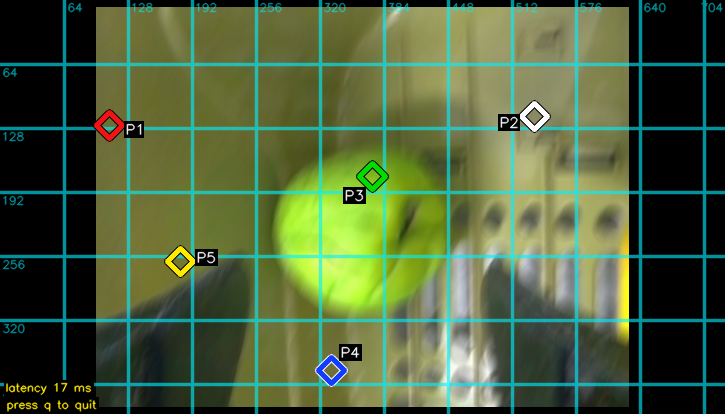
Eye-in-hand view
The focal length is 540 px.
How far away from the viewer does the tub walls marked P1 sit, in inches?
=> 6.9
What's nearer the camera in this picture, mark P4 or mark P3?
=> mark P3
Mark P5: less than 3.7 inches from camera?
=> nope
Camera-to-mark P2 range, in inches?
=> 8.6
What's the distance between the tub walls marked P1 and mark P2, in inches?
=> 6.2
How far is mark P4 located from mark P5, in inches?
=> 4.1
